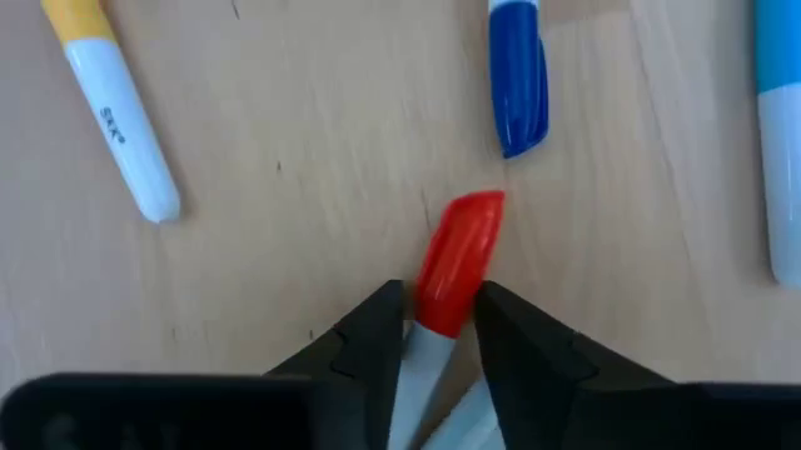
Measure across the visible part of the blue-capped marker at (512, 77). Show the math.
True span ≈ 1.3 cm
Endpoints: (490, 80), (545, 75)
Span in pixels = √((545 - 490)² + (80 - 75)²) = 55 px
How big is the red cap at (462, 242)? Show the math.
True span ≈ 3.4 cm
Endpoints: (431, 329), (481, 193)
Span in pixels = √((481 - 431)² + (329 - 193)²) = 145 px
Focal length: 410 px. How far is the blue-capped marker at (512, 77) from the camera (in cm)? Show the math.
Depth = focal length · true span / span in pixels = 410 · 1.3 / 55 = 9.7 cm
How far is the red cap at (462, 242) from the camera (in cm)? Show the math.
Depth = focal length · true span / span in pixels = 410 · 3.4 / 145 = 9.6 cm
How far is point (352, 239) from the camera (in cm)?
10.3
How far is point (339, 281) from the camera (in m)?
0.102
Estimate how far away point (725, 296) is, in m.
0.098
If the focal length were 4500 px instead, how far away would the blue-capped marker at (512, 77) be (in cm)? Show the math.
Depth = focal length · true span / span in pixels = 4500 · 1.3 / 55 = 106.4 cm
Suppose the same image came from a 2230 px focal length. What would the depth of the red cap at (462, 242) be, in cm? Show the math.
Depth = focal length · true span / span in pixels = 2230 · 3.4 / 145 = 52.3 cm
